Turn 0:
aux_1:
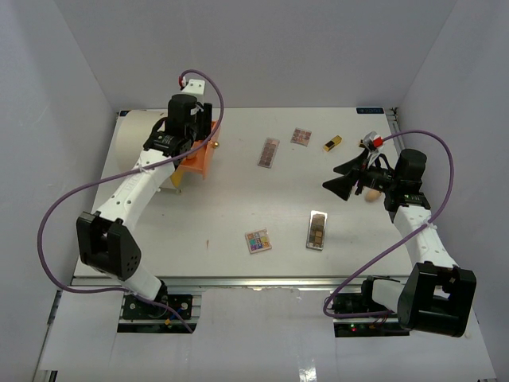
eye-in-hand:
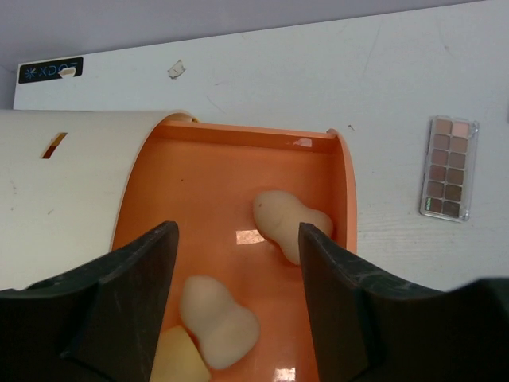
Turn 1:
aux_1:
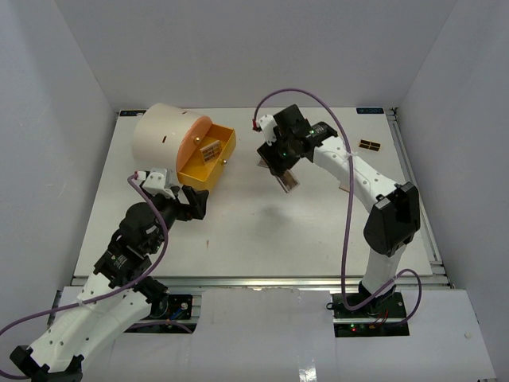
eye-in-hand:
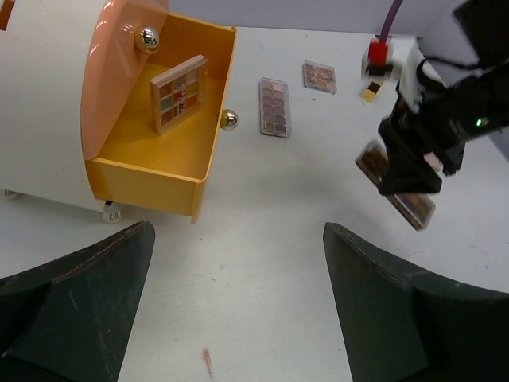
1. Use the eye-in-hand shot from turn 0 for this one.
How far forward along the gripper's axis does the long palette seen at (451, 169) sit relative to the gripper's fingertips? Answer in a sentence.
I'd say 186 mm.
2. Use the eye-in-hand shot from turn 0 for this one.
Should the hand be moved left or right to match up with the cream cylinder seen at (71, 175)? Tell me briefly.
Left, that's it.
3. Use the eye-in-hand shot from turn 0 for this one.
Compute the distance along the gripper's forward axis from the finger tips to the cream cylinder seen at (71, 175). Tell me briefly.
About 32 mm along the axis.
